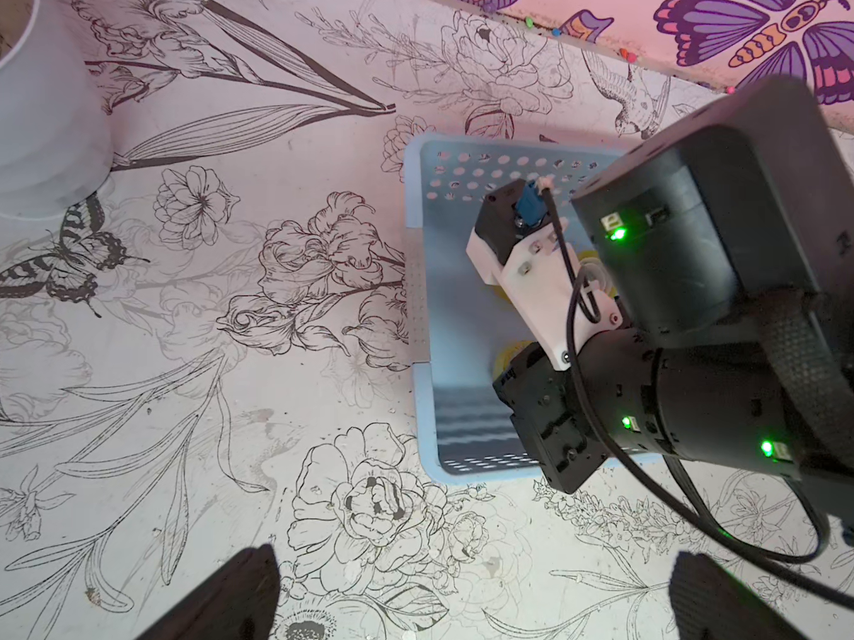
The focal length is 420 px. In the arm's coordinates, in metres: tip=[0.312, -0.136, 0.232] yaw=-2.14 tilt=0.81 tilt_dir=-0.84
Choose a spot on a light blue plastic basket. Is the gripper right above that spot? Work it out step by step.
Light blue plastic basket: at (461, 340)
Where the gripper would land: (391, 509)
Error right in the picture ~ 0.047 m
Error up in the picture ~ 0.118 m
Picture right, in the arm's axes = (cos(yaw), sin(yaw)) = (cos(-2.14), sin(-2.14)) = (-0.539, -0.842)
Picture up, in the arm's axes = (-sin(yaw), cos(yaw)) = (0.842, -0.539)
Move = error right * picture right + error up * picture up = 0.047 * (-0.539, -0.842) + 0.118 * (0.842, -0.539) = (0.074, -0.103) m
Goal = tip + move = (0.312, -0.136) + (0.074, -0.103) = (0.386, -0.239) m
Distance to move = sqrt(0.074**2 + (-0.103)**2) = 0.127 m
Lined up (within 0.02 m)? 0.127 >= 0.02, so no
